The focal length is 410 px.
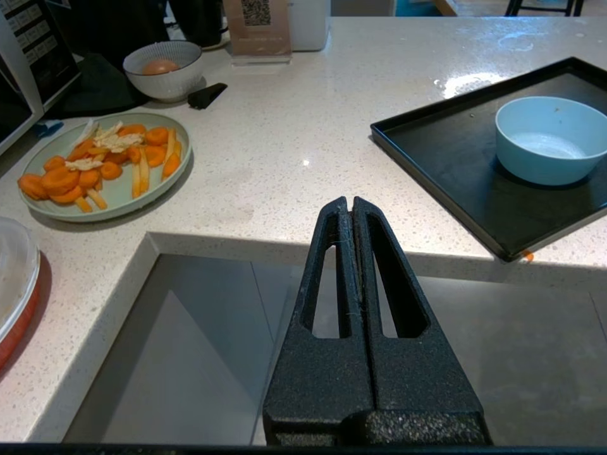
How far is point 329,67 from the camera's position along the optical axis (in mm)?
657

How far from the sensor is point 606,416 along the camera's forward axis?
3.289 ft

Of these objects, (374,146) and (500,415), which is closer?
(374,146)

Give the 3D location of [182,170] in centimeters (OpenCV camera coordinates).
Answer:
(-13.6, -6.3, 46.6)

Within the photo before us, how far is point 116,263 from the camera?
0.404 metres

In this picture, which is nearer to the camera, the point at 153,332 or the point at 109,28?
the point at 153,332

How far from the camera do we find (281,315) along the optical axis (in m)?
1.135

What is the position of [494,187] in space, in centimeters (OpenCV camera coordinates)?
(20.5, -4.3, 43.6)

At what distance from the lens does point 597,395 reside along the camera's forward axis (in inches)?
40.82

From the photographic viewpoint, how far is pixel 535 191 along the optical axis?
425mm

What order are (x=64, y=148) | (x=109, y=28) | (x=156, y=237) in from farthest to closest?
1. (x=109, y=28)
2. (x=64, y=148)
3. (x=156, y=237)

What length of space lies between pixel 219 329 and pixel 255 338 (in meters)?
0.239

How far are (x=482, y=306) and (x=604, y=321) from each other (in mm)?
347

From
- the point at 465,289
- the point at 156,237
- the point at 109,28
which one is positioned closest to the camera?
the point at 156,237

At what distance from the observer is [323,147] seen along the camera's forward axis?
1.683 ft

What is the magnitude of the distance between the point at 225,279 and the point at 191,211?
0.291 meters

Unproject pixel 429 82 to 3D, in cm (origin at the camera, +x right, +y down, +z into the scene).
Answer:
(18.8, -21.7, 61.3)

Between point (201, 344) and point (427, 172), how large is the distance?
41.9 cm

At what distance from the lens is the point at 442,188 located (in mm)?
424

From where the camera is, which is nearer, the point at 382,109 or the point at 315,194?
the point at 315,194

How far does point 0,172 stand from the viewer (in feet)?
1.710

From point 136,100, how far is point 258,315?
0.529 meters

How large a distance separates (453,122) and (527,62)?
23.4 cm
